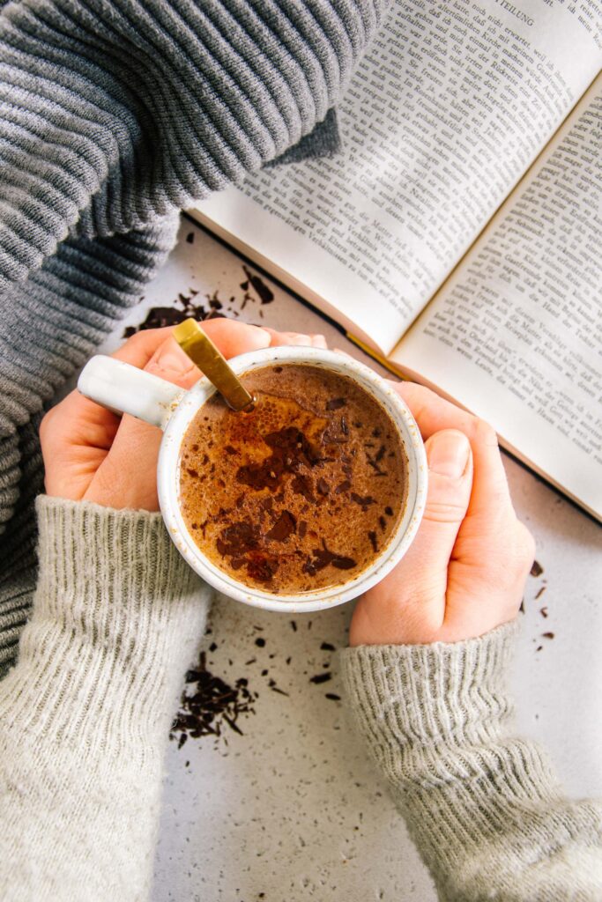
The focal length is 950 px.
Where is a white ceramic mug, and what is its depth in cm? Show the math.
Location: (178, 419)
Opposite edges: (80, 376), (413, 536)
Span in the image = sqrt((413 - 80)^2 + (536 - 376)^2) = 369 px
Physical span ≈ 12.3 cm
Distance = focal length * physical span / span in the image = 950 * 12.3 / 369 = 31.7 cm
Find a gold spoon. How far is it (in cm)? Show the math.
Location: (211, 364)
Opposite edges: (180, 323), (246, 406)
Span in the image = sqrt((246 - 180)^2 + (406 - 323)^2) = 106 px
Physical span ≈ 3.3 cm
Distance = focal length * physical span / span in the image = 950 * 3.3 / 106 = 29.6 cm
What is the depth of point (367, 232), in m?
0.419
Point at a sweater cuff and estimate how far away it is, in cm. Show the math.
Location: (431, 689)
Opposite edges: (348, 698), (503, 682)
Span in the image = sqrt((503 - 348)^2 + (698 - 682)^2) = 156 px
Physical span ≈ 6.0 cm
Distance = focal length * physical span / span in the image = 950 * 6.0 / 156 = 36.5 cm
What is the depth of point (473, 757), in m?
0.352
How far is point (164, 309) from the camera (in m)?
0.437
